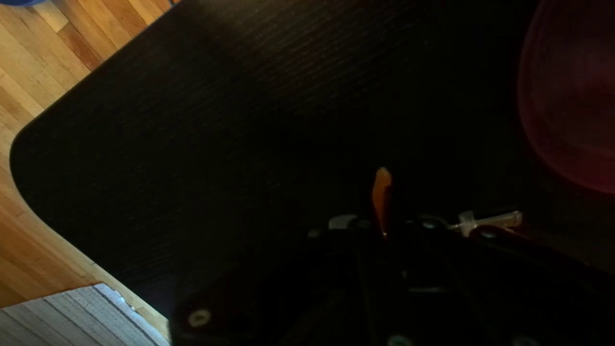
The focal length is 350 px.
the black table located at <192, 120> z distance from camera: 25.6 cm
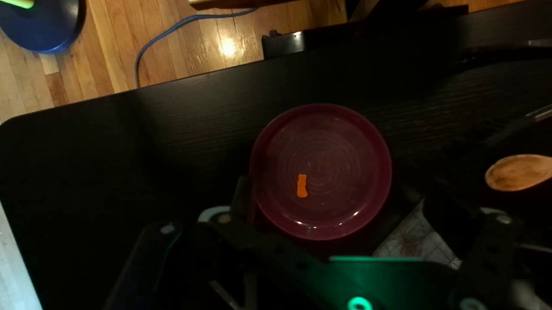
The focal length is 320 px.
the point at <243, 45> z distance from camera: 116.1 cm
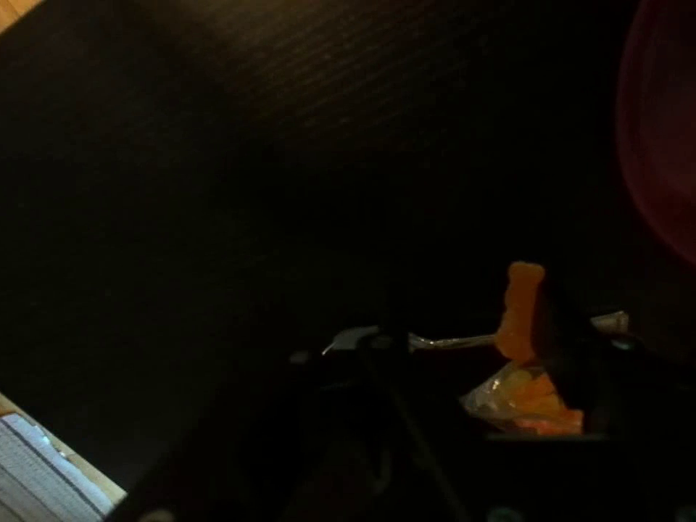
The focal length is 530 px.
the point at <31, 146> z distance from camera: 25.6 cm
